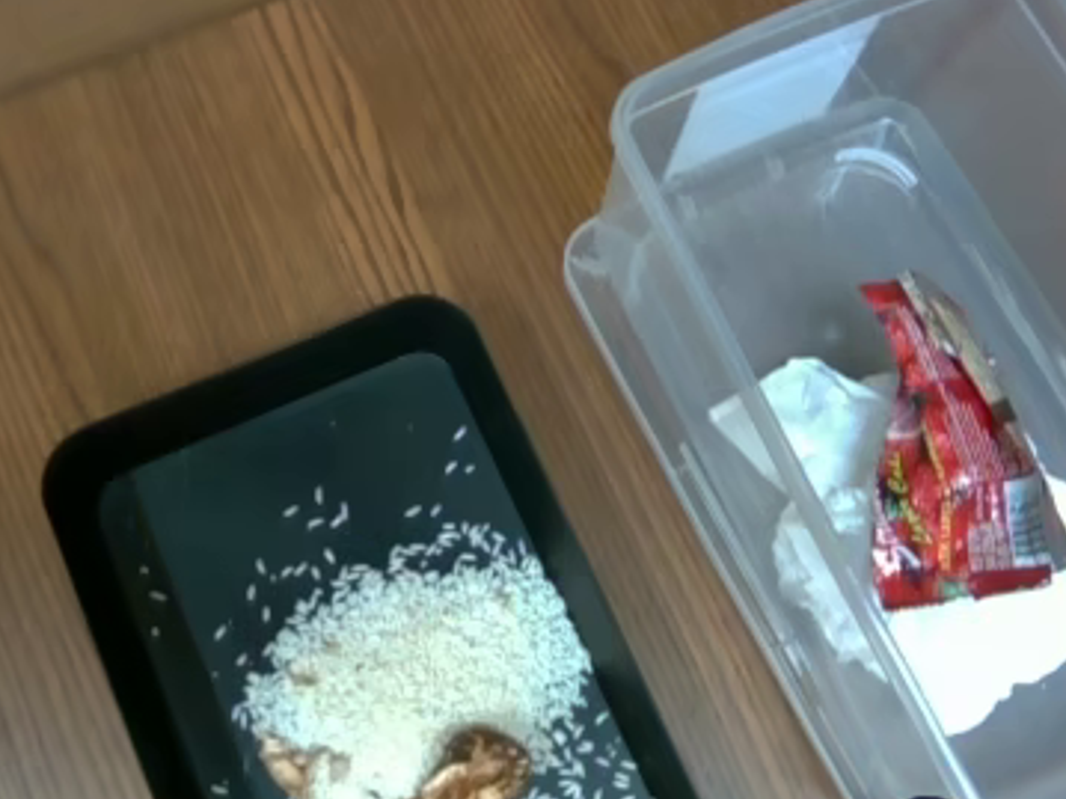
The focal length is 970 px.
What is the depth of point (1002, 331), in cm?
43.8
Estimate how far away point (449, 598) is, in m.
0.41
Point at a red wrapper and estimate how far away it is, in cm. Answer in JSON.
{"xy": [966, 539], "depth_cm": 35.6}
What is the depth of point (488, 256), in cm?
44.4
